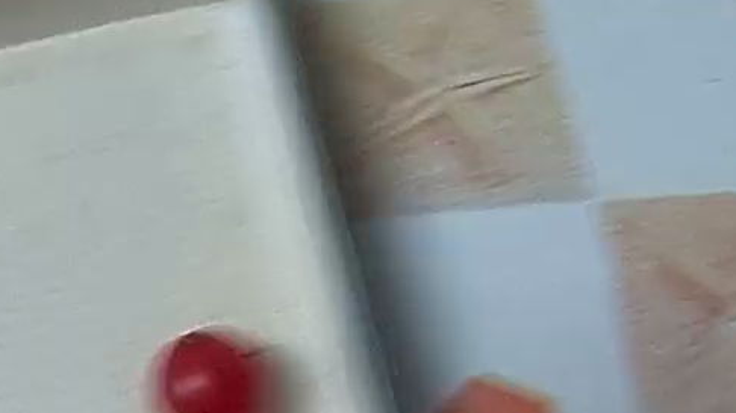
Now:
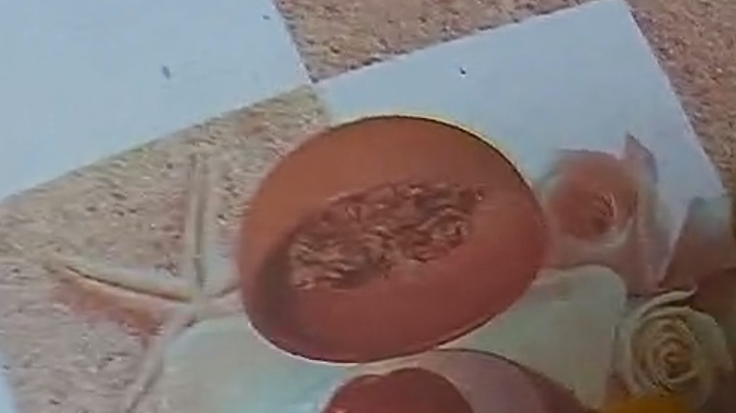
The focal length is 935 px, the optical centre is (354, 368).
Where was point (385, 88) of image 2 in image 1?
out of view
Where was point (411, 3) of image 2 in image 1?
out of view
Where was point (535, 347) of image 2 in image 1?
out of view
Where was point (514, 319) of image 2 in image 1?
out of view
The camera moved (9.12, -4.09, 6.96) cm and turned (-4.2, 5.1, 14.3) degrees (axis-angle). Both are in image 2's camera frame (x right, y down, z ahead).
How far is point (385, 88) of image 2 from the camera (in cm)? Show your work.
Same point in image 1: out of view, so can't triangulate
Estimated depth ≈ 15.9 cm
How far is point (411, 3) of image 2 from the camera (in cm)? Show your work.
Same point in image 1: out of view, so can't triangulate
Estimated depth ≈ 16.4 cm
